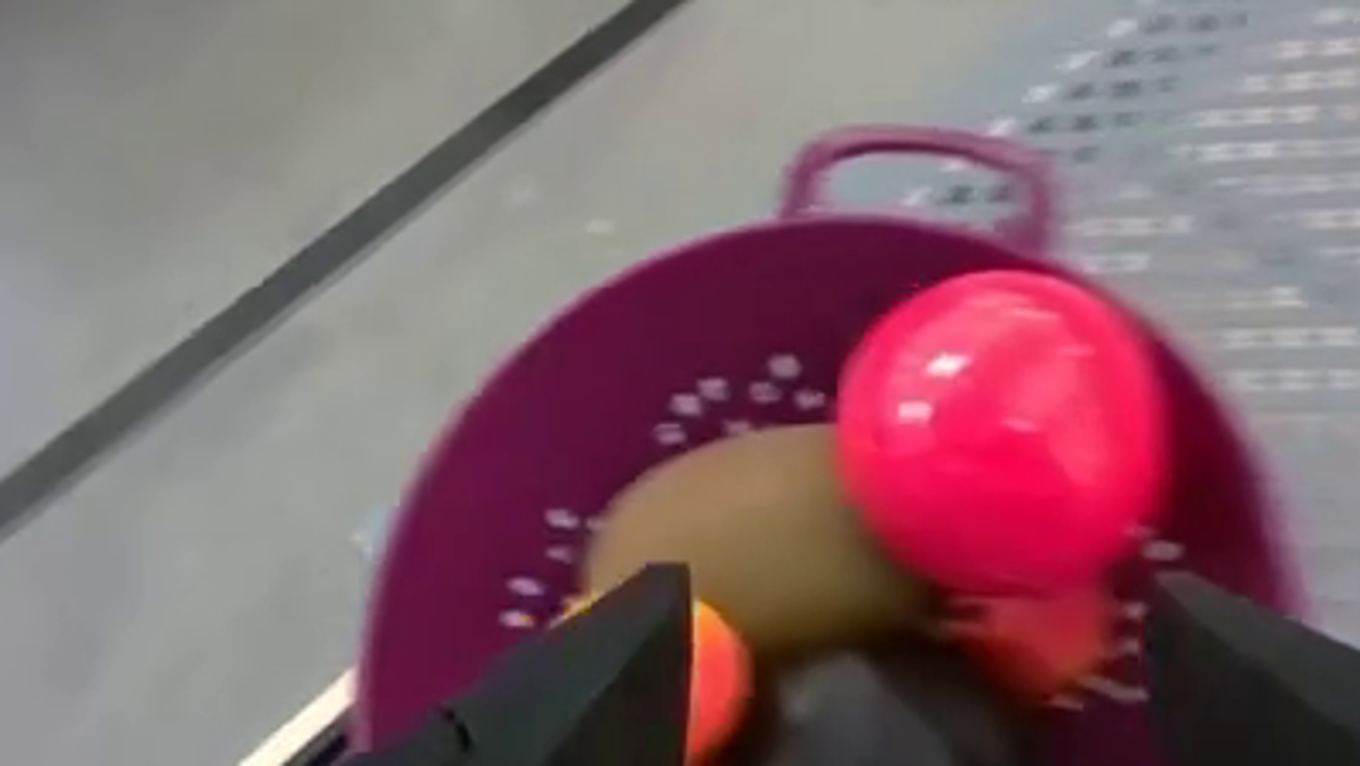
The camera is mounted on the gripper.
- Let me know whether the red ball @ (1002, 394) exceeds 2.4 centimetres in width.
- Yep
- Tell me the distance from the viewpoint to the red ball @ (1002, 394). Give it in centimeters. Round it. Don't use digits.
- Seventeen centimetres
